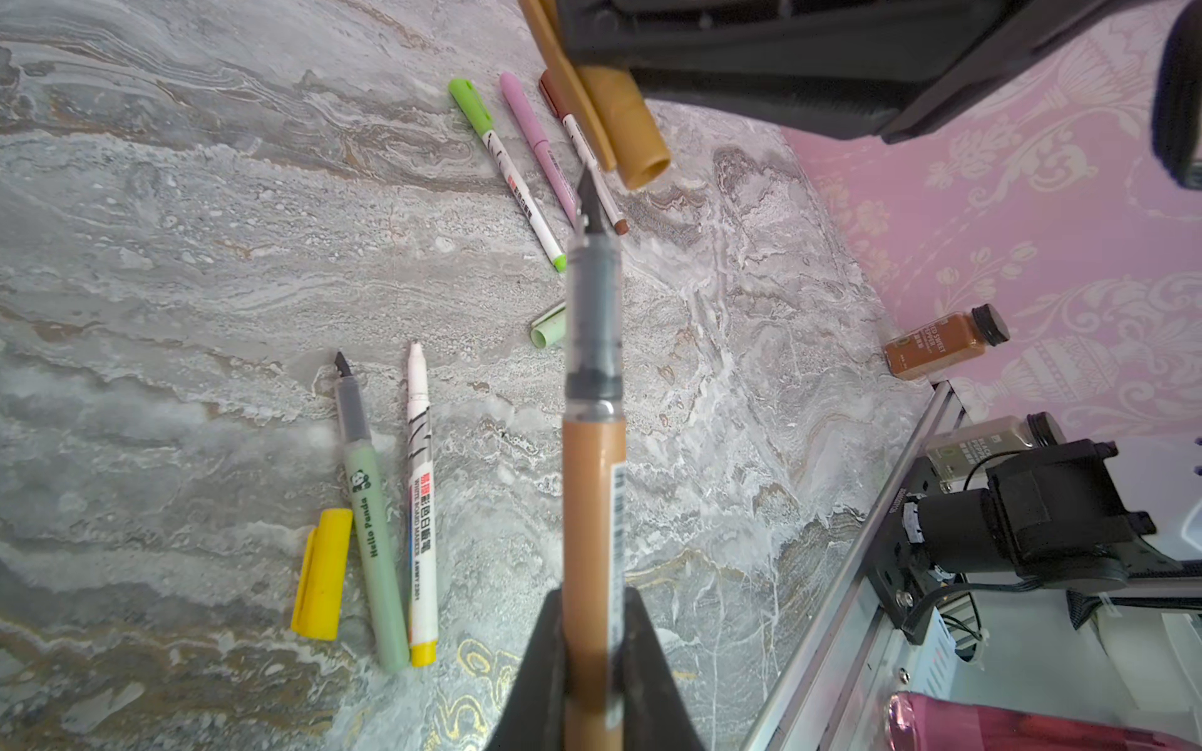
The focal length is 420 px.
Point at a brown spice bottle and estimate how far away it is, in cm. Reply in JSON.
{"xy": [943, 342], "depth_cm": 47.4}
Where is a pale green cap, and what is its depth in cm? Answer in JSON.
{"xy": [548, 326], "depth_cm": 25.3}
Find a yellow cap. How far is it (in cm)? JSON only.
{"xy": [320, 571], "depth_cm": 15.5}
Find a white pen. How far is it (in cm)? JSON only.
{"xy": [420, 495], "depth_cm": 18.2}
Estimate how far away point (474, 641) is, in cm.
18.2
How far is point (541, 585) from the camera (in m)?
0.205
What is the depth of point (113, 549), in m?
0.136
